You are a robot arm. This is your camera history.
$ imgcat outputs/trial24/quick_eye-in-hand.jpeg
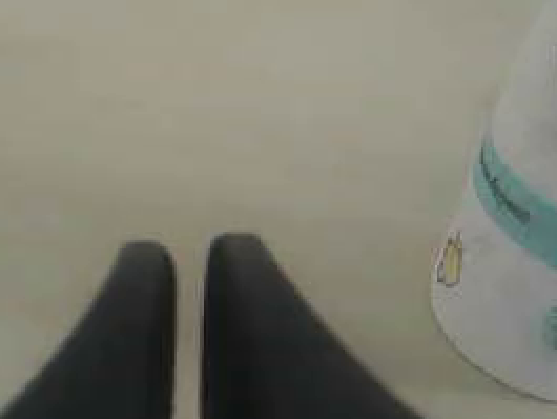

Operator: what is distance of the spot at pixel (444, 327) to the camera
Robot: Maybe 39.2 cm.
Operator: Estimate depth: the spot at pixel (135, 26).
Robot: Roughly 53.3 cm.
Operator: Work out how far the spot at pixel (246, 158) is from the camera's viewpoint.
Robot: Estimated at 45.7 cm.
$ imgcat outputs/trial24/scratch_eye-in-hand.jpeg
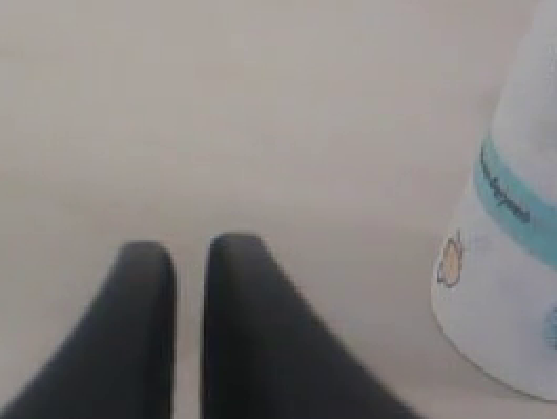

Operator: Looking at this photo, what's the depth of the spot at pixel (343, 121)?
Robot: About 49.5 cm from the camera.
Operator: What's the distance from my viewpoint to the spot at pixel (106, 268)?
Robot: It's about 38.4 cm away.
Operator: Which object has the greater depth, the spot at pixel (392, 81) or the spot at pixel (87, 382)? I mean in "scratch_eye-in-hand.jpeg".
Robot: The more distant is the spot at pixel (392, 81).
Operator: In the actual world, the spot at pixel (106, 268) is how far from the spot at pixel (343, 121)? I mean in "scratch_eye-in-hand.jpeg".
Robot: The distance is about 15.9 cm.
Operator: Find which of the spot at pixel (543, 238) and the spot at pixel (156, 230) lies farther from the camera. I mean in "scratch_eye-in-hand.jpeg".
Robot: Looks like the spot at pixel (156, 230).
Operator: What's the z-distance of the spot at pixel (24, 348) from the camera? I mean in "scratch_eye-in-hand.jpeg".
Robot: Maybe 34.9 cm.
